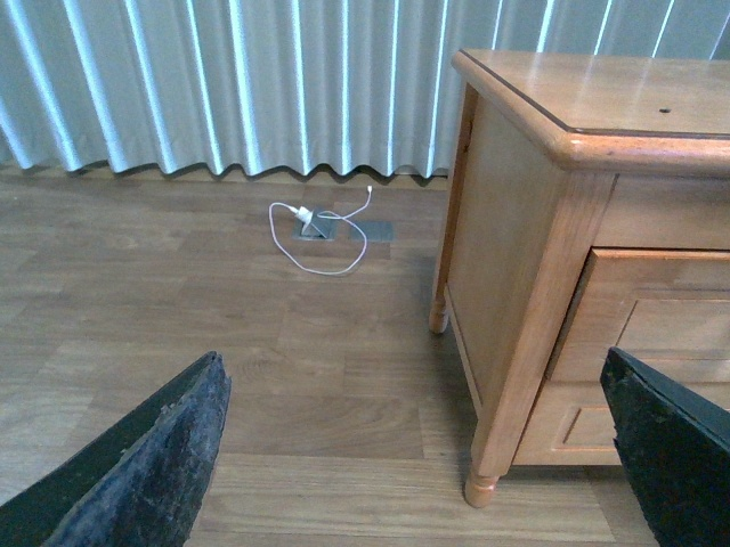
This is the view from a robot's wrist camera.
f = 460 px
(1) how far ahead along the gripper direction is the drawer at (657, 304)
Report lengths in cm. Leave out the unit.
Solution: 25.9
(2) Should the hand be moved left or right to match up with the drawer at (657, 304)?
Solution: right
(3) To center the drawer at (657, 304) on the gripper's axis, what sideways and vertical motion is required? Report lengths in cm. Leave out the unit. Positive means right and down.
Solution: (25.2, 15.1)
